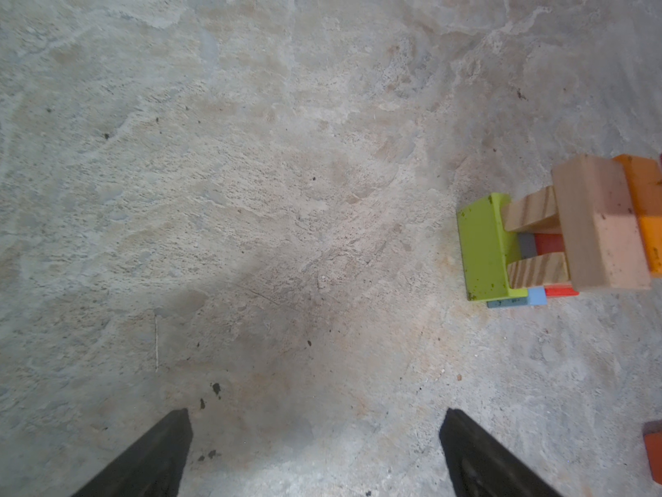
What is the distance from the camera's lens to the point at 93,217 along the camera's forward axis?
129 mm

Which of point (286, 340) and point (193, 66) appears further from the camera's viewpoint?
point (193, 66)

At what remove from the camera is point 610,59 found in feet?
1.095

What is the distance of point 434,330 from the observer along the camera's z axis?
0.176 m

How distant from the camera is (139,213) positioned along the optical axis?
0.446 ft

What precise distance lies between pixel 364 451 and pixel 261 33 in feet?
0.805

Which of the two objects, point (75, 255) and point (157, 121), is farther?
point (157, 121)

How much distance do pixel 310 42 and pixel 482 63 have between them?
15.8 centimetres

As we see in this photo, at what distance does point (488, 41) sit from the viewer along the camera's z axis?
26.9 centimetres

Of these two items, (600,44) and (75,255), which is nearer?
(75,255)

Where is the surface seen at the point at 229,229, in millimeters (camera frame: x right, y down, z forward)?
(-56, -9, 149)

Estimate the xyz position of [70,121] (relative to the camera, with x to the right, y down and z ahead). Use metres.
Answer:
(-0.132, -0.060, 0.136)

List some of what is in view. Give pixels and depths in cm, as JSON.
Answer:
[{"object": "lime green plank", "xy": [485, 249], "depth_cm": 18.1}]

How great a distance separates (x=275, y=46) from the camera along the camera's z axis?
0.189m

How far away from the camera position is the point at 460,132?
8.98 inches

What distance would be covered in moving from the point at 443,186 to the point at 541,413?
0.158m

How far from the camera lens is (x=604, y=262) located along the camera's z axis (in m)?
0.127

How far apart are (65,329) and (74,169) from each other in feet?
0.236
